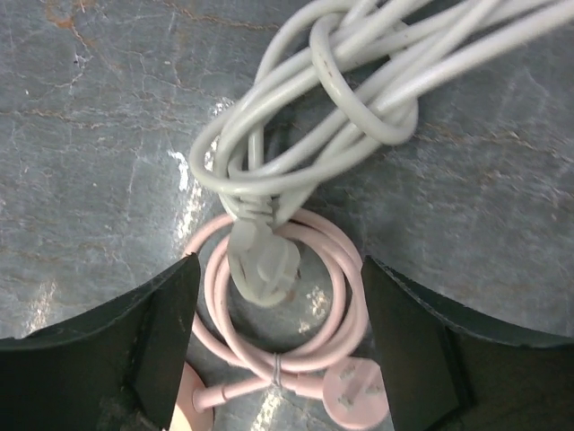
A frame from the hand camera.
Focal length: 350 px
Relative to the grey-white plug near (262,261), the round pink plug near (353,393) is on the right in the image.
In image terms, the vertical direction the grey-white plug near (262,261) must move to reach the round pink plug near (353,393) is down.
